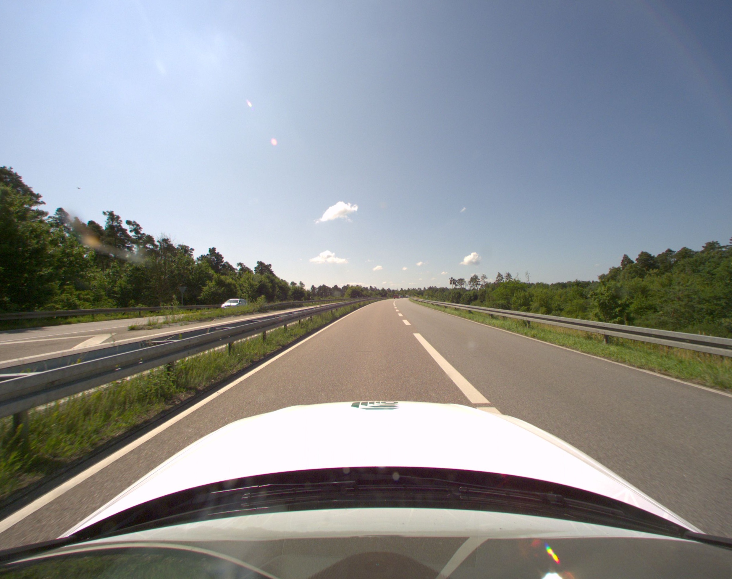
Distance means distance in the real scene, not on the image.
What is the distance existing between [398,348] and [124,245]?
6246cm

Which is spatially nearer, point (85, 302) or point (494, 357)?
point (494, 357)

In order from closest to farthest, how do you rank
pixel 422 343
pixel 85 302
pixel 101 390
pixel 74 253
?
pixel 101 390 → pixel 422 343 → pixel 85 302 → pixel 74 253

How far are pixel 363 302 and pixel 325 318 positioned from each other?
86.0 ft

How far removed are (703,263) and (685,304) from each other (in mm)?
15758

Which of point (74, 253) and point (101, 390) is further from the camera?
point (74, 253)

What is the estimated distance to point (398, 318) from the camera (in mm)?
17890

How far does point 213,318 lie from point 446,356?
15235mm

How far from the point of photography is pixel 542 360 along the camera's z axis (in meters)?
6.42

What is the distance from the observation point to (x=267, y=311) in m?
25.4

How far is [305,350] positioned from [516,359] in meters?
5.33

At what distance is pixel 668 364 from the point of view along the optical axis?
535cm

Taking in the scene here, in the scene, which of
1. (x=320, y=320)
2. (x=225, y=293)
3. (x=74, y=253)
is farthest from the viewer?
(x=225, y=293)

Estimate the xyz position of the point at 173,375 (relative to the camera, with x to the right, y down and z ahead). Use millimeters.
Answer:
(-3090, 1363, 4657)

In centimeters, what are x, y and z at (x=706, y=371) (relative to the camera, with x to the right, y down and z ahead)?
(576, 136, 474)

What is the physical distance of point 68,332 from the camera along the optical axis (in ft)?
41.9

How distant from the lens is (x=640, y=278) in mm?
51208

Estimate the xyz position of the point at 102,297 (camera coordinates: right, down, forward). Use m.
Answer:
(-26.95, 0.76, 29.87)

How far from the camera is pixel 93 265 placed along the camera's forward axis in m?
29.5

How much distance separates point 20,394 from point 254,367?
365 centimetres

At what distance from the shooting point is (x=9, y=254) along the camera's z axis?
651 inches

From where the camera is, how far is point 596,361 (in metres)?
6.28

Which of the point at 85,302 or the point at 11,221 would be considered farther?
the point at 85,302
